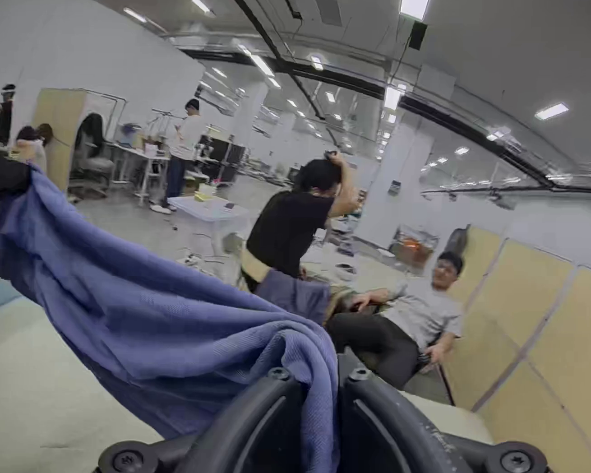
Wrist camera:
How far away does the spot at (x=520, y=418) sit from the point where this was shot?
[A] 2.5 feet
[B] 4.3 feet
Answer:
[A]
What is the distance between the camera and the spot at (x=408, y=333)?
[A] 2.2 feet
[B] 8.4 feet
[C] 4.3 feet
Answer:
[C]
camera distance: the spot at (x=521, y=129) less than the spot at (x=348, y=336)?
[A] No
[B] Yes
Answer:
[A]
